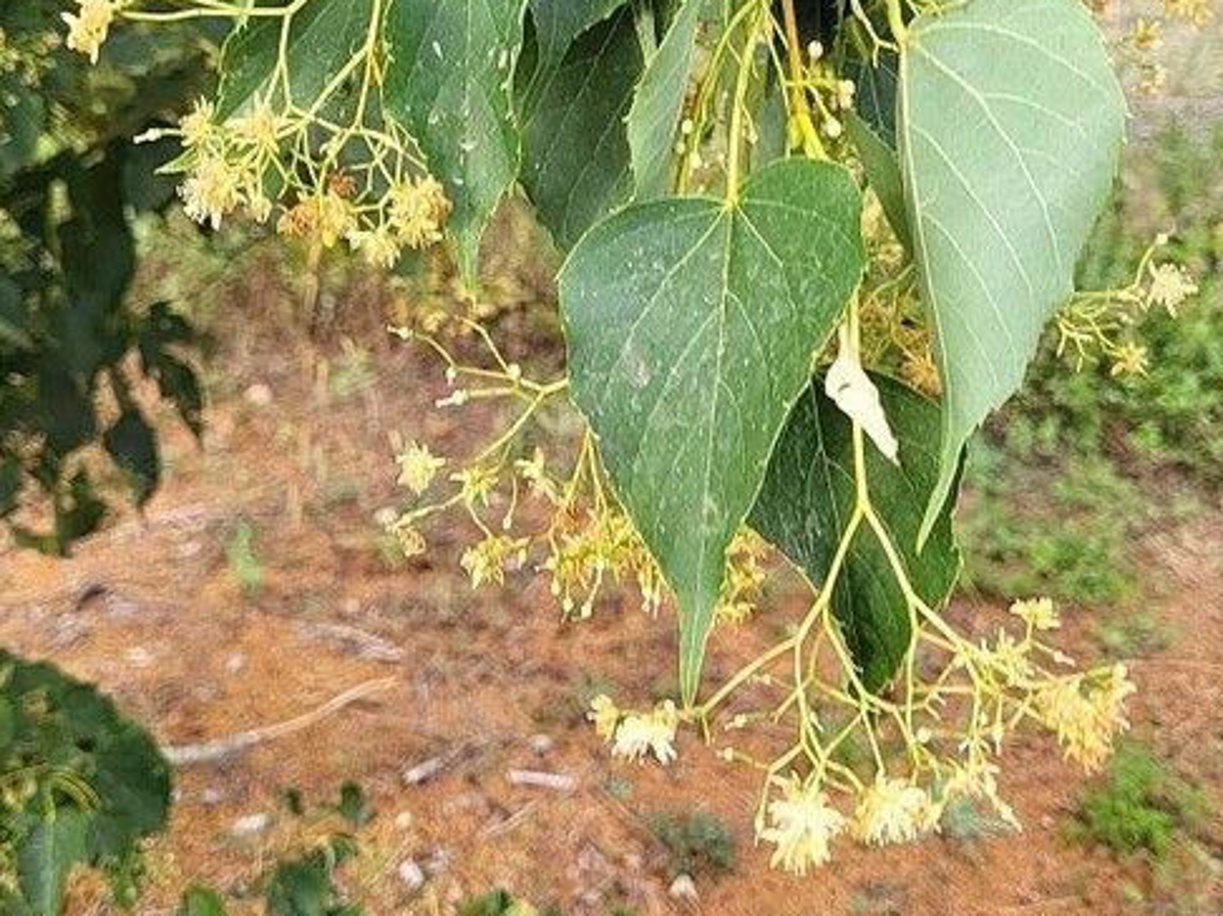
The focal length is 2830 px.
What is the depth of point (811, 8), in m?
0.45
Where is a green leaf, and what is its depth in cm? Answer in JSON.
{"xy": [1002, 177], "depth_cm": 42.6}
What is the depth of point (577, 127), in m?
0.45
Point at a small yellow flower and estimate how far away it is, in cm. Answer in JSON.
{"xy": [894, 811], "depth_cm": 43.2}
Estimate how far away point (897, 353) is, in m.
0.45
